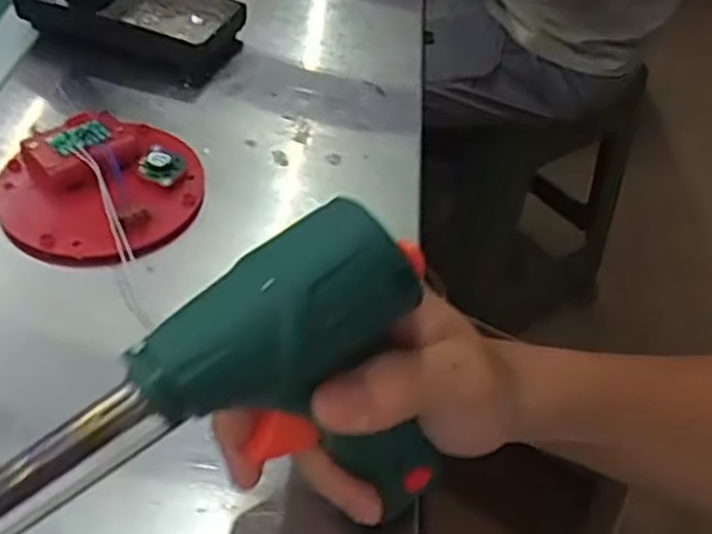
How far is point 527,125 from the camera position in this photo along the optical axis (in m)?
0.998

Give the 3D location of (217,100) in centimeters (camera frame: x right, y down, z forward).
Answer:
(-10.4, -12.4, 54.7)

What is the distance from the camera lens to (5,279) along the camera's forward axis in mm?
393

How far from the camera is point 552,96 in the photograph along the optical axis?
0.967 m

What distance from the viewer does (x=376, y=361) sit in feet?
0.799

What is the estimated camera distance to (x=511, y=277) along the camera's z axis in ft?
4.990

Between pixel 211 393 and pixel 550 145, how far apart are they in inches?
36.72

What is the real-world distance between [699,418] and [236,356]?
0.254 metres

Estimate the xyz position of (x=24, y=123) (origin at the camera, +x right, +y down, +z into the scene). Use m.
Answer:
(-0.225, -0.098, 0.489)

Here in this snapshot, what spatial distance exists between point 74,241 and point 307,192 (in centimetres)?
14.2

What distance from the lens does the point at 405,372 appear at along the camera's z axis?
24.5cm

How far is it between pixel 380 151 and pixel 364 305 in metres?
0.291

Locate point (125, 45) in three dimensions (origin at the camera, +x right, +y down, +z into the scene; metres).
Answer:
(-0.176, -0.168, 0.553)

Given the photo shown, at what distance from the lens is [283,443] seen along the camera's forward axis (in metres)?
0.256

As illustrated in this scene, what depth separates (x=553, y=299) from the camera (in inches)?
64.12

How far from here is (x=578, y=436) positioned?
0.341m

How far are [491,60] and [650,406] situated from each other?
644 millimetres
